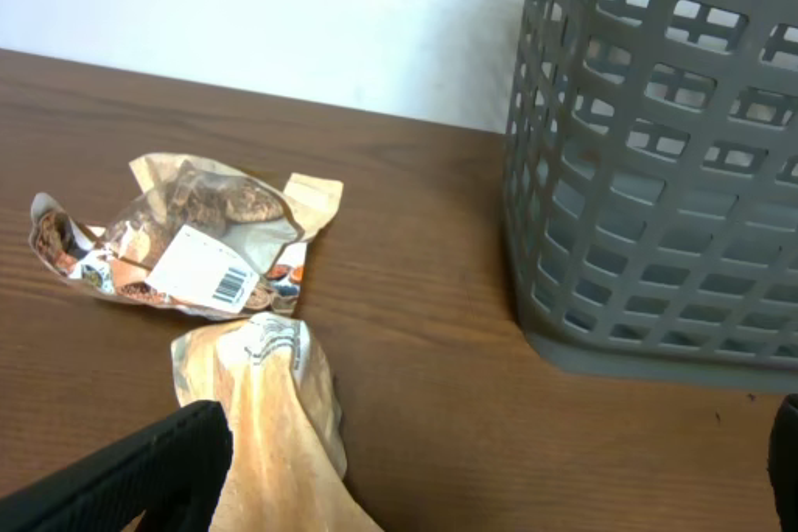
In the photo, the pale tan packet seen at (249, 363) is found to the left of the gripper.
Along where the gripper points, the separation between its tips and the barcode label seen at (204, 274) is 0.170 m.
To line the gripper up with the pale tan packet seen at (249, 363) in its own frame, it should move 0.094 m to the left and 0.067 m down.
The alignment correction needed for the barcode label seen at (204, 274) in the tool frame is 0.144 m to the left and 0.059 m down.
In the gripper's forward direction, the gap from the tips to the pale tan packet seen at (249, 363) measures 0.104 m.
